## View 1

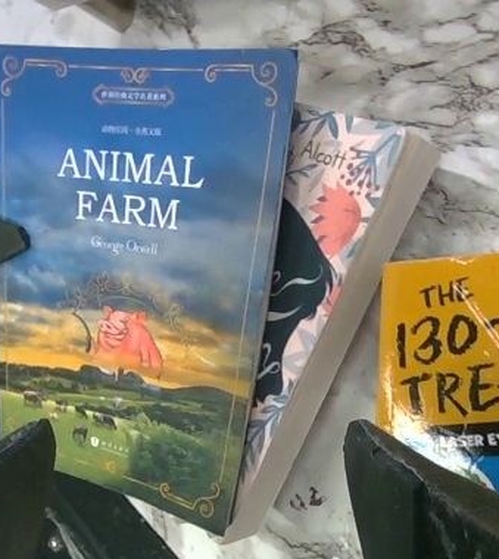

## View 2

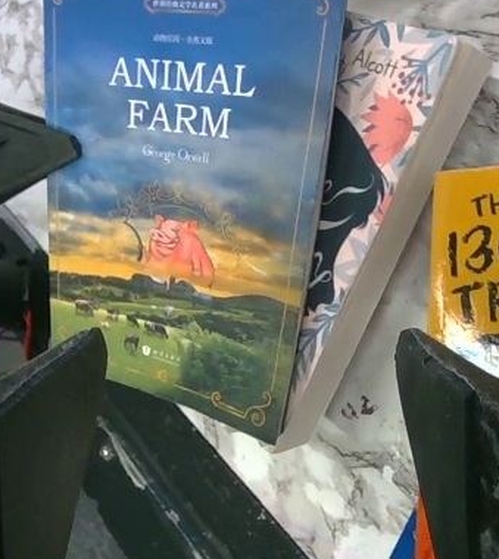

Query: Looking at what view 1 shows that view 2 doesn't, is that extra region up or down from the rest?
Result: up
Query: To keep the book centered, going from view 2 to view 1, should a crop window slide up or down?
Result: down
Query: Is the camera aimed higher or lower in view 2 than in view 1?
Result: lower
